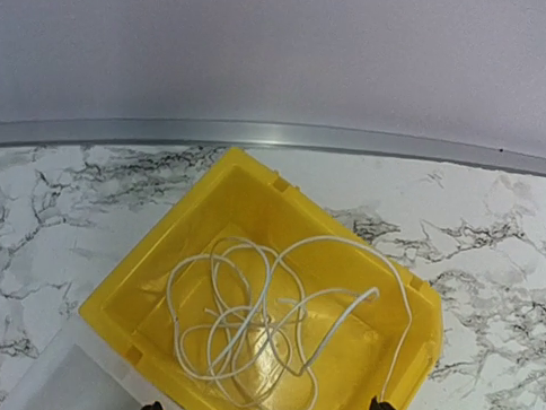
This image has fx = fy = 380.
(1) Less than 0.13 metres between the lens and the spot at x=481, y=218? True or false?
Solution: false
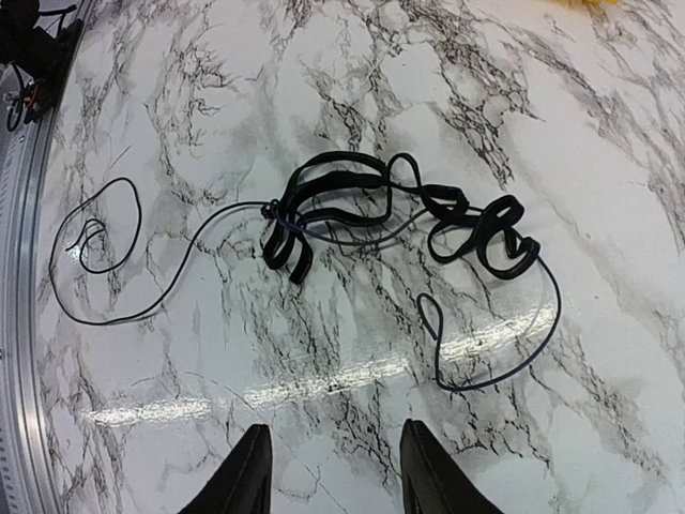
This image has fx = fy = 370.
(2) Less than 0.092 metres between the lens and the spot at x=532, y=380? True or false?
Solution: false
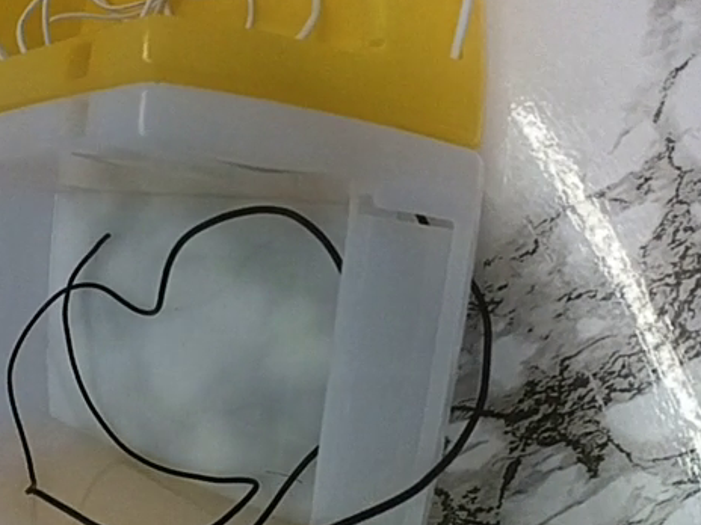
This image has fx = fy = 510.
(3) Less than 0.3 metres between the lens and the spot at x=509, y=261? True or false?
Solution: true
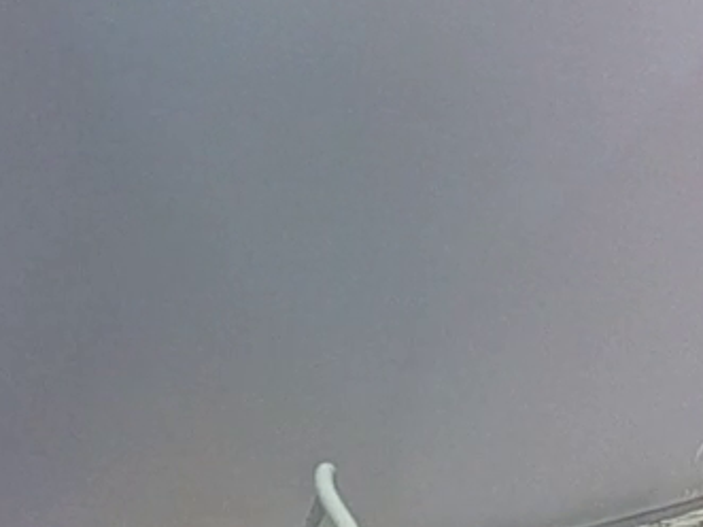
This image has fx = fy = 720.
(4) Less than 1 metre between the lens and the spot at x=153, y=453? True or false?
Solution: true
